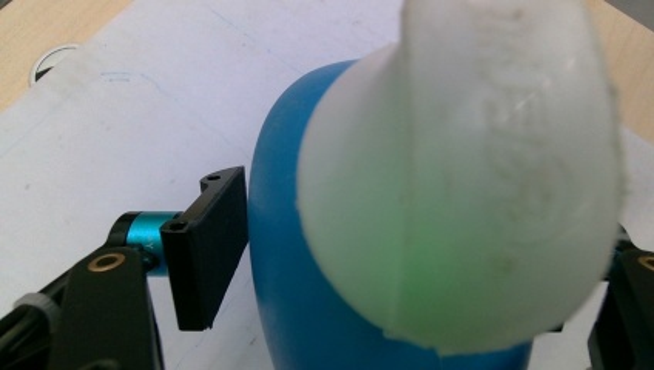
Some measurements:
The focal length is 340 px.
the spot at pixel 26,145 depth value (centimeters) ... 22
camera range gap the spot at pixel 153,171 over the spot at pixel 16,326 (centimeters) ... 16
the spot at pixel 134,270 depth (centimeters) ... 7
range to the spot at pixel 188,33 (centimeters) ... 25
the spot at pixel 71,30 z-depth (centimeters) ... 27
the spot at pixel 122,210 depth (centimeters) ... 22
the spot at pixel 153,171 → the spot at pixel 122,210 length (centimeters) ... 3
